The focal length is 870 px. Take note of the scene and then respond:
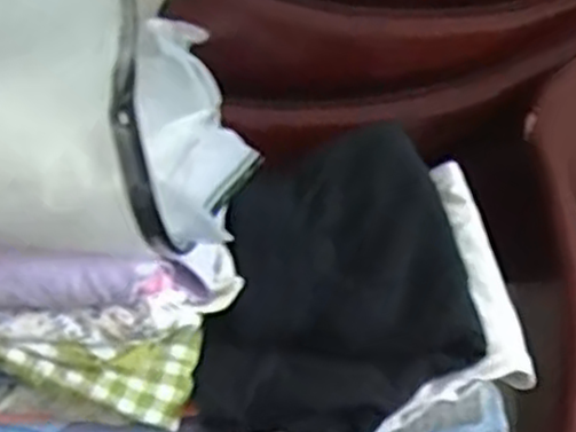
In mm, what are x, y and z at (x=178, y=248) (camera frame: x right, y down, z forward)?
(-57, 17, 459)

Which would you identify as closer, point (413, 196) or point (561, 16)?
point (413, 196)

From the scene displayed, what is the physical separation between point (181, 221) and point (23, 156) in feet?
0.274

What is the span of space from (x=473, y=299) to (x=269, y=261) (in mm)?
129

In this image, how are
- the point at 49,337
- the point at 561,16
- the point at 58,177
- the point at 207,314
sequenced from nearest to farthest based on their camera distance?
the point at 58,177, the point at 49,337, the point at 207,314, the point at 561,16

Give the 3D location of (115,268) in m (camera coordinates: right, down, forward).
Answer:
(-0.089, 0.027, 0.455)

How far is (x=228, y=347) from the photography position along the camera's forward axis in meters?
0.524

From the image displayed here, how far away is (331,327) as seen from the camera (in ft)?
1.709

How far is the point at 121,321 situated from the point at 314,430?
122 millimetres

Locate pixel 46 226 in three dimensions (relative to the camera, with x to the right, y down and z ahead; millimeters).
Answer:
(-116, 5, 427)

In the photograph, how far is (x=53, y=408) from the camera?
0.514m

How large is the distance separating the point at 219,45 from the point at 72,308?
0.642m

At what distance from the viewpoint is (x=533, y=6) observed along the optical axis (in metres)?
0.832

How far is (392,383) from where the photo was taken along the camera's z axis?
0.493 m

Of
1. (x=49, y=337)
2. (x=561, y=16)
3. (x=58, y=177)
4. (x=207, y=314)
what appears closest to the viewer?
(x=58, y=177)

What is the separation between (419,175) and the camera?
592 mm

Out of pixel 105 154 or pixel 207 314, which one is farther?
pixel 207 314

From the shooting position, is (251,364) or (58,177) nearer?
(58,177)

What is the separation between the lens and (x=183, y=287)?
513mm

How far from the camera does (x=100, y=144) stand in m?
0.420

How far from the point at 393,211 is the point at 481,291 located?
0.262ft

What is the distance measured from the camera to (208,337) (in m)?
0.529

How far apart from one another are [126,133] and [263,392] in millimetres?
167
